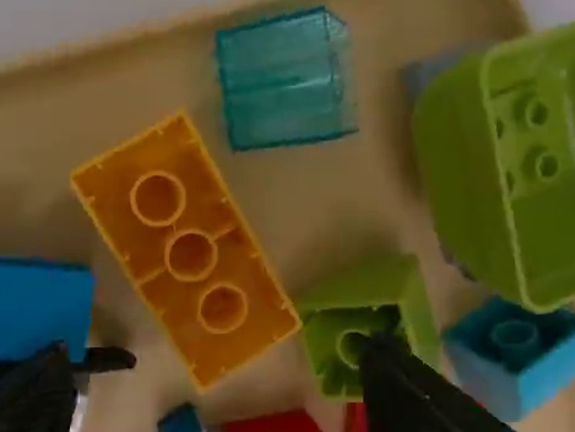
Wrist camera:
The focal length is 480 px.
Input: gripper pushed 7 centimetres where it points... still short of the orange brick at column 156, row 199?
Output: no
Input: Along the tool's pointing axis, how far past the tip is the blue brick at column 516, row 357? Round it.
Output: 4 centimetres
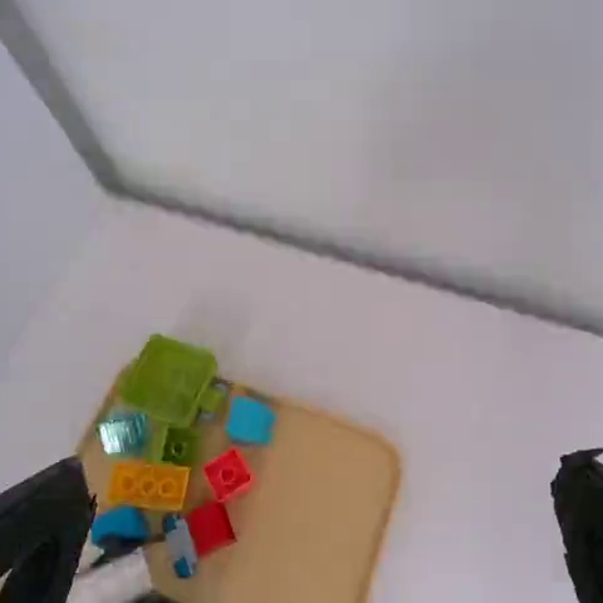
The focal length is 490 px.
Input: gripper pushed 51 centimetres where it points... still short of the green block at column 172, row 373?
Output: no
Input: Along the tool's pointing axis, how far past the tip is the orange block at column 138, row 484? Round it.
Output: 22 centimetres
